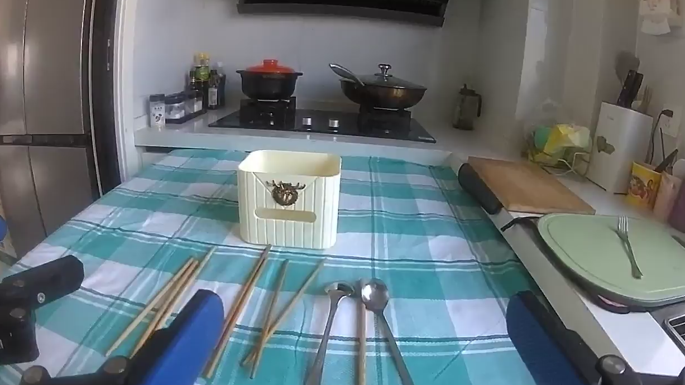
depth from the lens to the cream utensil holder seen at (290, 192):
0.505 meters
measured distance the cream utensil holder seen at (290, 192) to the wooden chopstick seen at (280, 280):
0.133 meters
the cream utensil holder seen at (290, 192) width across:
0.156 meters
